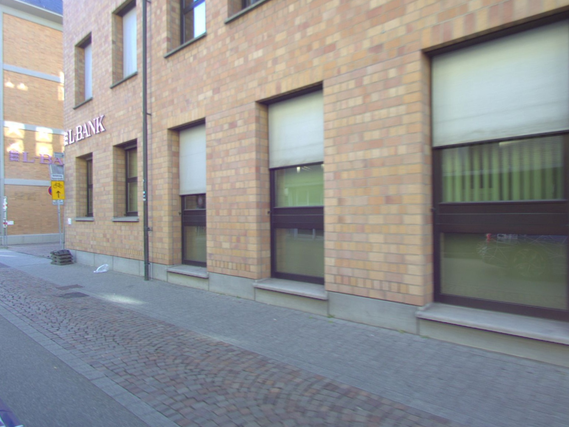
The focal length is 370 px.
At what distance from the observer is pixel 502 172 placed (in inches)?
173

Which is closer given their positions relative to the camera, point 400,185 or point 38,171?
point 400,185

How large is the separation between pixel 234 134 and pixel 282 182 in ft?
4.16

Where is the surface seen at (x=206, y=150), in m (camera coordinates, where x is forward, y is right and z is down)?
(8.02, -1.71, -1.33)

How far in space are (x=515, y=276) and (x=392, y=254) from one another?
140cm

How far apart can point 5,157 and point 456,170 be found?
24.6 meters

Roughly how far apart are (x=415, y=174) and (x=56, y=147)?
970 inches

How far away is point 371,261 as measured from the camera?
5052 millimetres

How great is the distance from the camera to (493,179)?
14.6ft

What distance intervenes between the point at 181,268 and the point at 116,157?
14.3 ft

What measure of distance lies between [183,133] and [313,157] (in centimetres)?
401

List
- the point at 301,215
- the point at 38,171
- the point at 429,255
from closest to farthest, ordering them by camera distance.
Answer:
1. the point at 429,255
2. the point at 301,215
3. the point at 38,171

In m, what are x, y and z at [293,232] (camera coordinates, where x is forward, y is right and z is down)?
(6.68, 0.16, 0.34)

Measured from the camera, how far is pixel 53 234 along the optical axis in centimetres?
2284

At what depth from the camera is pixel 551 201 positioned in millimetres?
4075

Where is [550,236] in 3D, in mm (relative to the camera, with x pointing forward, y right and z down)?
(4182, 2977, 255)

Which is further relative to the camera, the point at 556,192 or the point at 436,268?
the point at 436,268

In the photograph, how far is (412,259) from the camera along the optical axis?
15.3 ft

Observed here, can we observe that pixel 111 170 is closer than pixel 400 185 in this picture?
No

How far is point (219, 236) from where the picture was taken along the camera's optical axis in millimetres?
7312

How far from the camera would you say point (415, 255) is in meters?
4.66

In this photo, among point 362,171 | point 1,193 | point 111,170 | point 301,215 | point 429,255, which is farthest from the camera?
point 1,193

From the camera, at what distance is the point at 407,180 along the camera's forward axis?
186 inches
